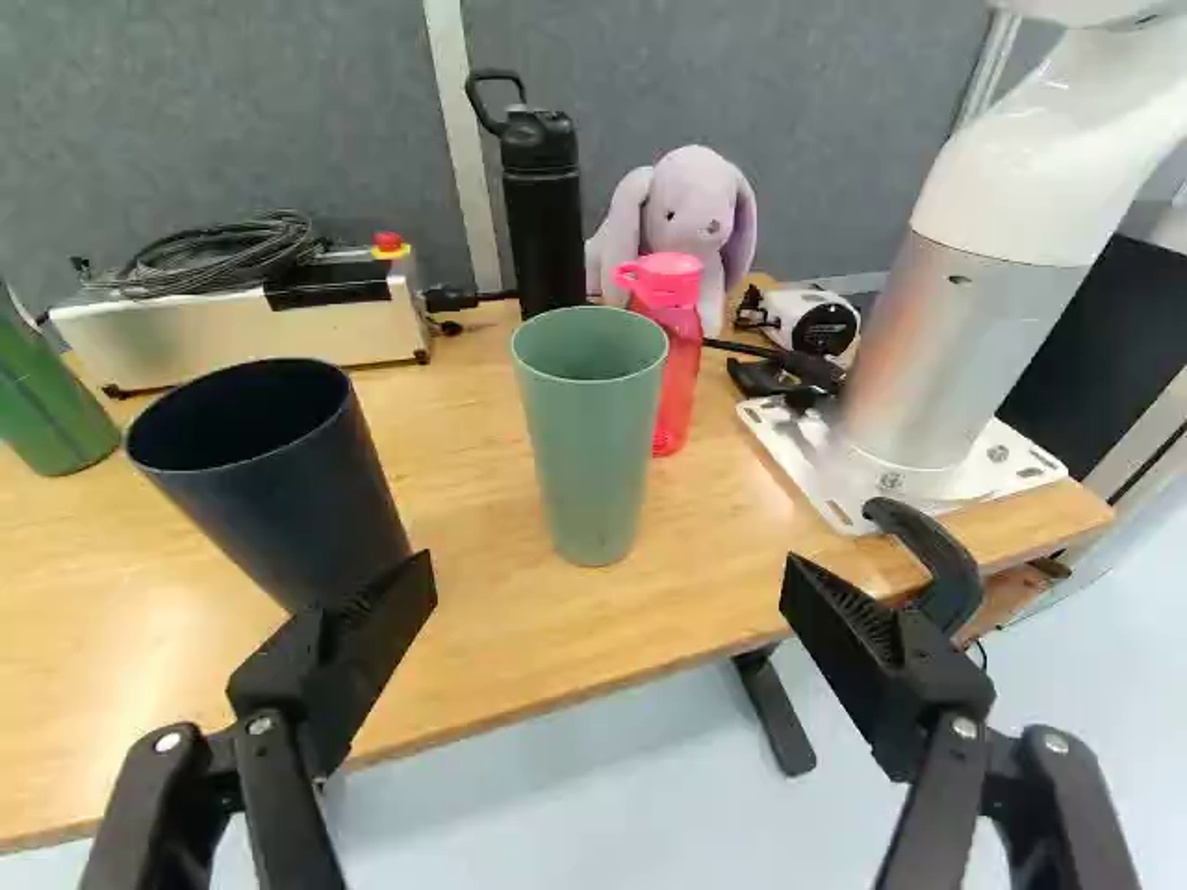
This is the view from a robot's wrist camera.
distance camera to the dark cup seen at (288,475) (centimeters):
18.1
length (the green cup seen at (592,453)) (centimeters):
17.4
deeper object, the green cup seen at (592,453) vs the table:
table
